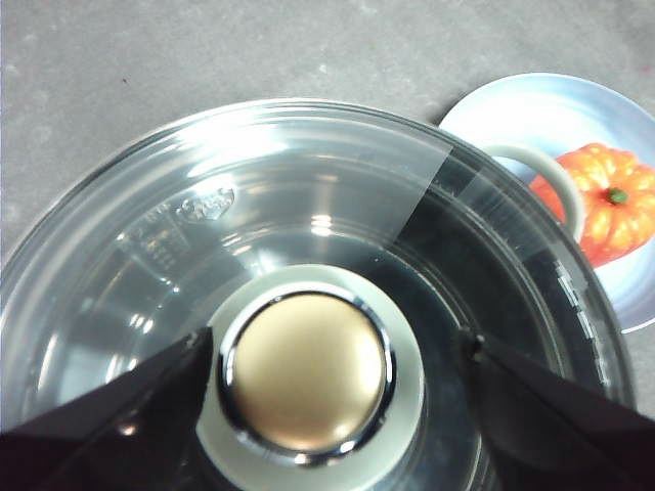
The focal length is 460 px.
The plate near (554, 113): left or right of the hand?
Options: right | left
right
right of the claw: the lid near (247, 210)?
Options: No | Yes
No
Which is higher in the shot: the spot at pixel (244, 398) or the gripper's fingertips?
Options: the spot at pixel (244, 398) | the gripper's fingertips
the gripper's fingertips
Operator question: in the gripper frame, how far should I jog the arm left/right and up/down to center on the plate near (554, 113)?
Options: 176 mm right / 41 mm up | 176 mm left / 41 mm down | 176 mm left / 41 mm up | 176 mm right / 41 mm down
176 mm right / 41 mm up
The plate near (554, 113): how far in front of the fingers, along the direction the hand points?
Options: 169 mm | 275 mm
275 mm
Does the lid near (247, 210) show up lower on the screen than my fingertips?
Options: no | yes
no
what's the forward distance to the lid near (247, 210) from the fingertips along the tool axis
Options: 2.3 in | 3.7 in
3.7 in
